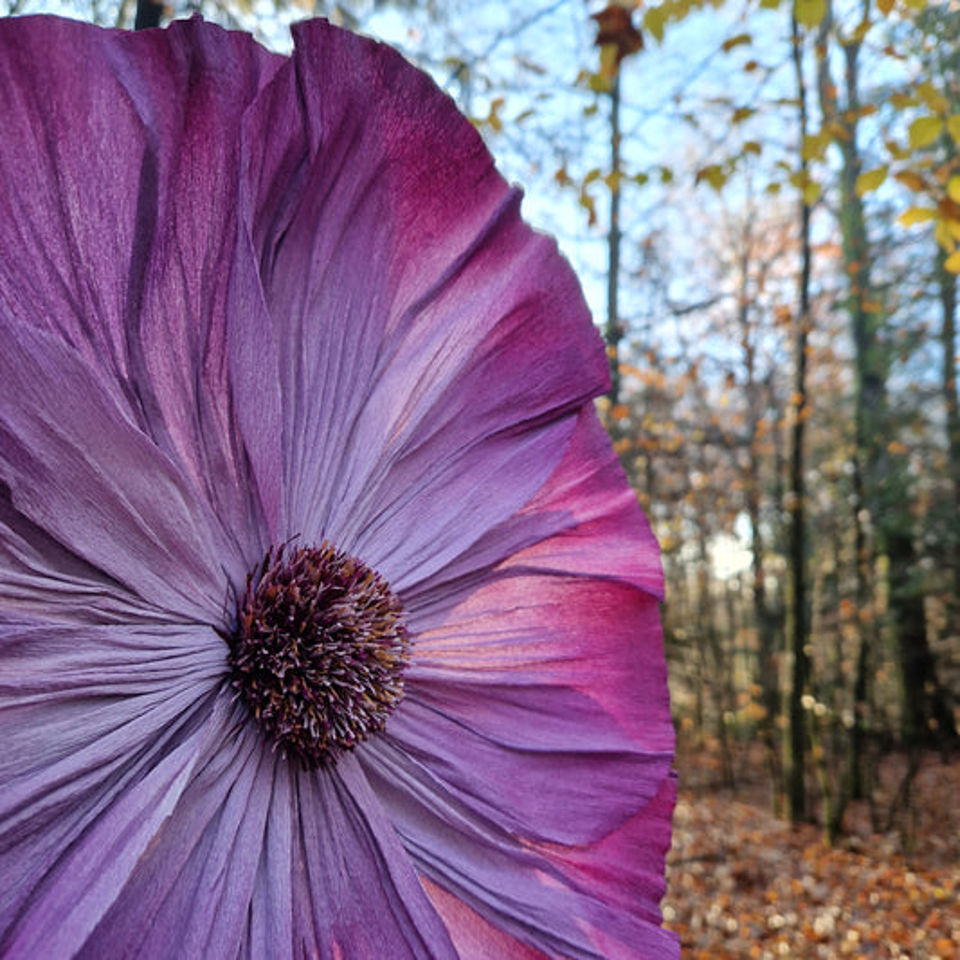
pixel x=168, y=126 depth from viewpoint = 327 millimetres
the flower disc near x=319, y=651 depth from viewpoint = 337 millimetres
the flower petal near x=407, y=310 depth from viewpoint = 382 millimetres
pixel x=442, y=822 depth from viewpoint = 361 millimetres
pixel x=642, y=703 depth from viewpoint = 416 millimetres
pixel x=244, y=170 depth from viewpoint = 337 millimetres
